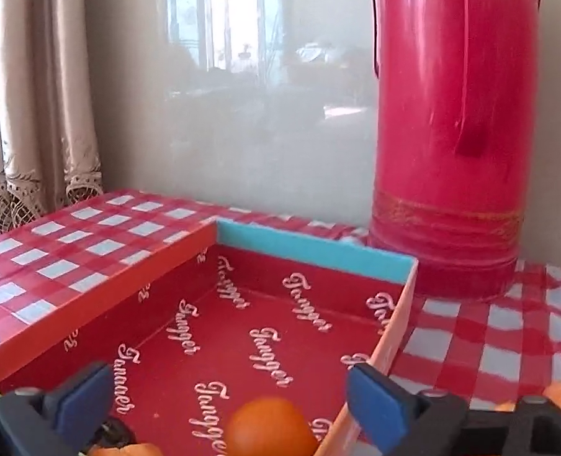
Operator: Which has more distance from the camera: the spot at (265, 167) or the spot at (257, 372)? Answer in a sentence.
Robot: That would be the spot at (265, 167).
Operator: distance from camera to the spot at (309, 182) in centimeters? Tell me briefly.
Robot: 57.5 cm from the camera.
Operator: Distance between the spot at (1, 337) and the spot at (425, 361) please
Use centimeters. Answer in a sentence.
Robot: I get 31.2 cm.
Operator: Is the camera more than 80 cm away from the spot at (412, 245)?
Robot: nope
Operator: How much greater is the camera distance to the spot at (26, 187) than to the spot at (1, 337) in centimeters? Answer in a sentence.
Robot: That's about 33.5 cm.
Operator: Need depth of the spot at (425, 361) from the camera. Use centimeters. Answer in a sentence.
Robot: The camera is 29.5 cm from the spot at (425, 361).
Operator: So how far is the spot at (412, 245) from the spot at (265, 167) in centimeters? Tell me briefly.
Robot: Approximately 27.3 cm.
